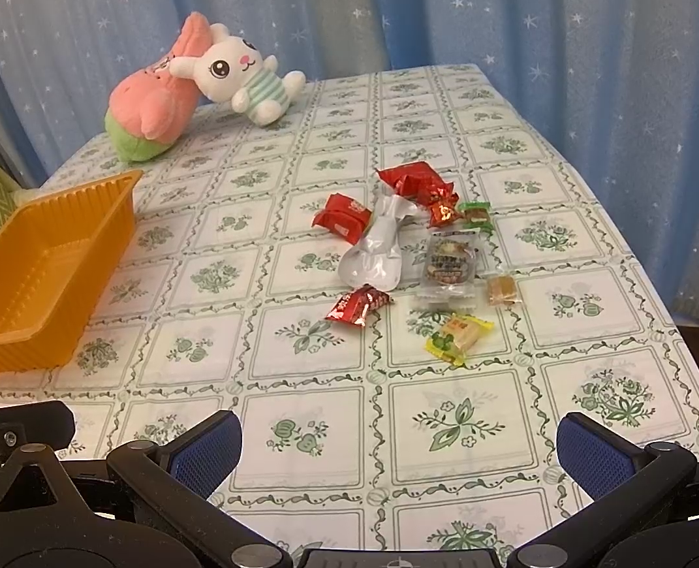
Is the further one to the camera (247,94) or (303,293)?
(247,94)

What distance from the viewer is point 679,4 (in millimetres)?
597

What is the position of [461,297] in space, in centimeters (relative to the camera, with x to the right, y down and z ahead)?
(8.3, 1.0, 35.7)

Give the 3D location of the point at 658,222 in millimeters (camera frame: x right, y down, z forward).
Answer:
(652, -138, 886)

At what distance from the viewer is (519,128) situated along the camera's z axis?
1.846ft

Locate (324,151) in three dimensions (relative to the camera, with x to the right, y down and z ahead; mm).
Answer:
(-33, -166, 598)

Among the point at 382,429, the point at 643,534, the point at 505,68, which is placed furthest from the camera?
the point at 505,68

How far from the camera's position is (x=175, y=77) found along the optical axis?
65.8cm

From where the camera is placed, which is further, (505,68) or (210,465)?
(505,68)

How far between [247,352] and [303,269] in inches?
3.90

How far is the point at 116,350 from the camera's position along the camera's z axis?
0.397m

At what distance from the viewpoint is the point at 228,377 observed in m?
0.350

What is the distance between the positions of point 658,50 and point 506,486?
82.9 cm

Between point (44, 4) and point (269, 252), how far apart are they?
3.775ft

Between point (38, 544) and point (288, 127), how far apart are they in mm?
697

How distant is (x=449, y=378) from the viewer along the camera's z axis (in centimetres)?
31.3

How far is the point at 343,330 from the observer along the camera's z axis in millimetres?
365

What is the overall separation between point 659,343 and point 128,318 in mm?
448

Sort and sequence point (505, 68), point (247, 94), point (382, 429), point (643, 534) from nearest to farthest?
point (643, 534) < point (382, 429) < point (247, 94) < point (505, 68)

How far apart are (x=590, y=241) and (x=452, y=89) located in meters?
0.413

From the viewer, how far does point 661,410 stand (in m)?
0.254

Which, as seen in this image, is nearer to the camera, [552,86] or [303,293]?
[303,293]

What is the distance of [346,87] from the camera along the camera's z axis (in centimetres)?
80.3
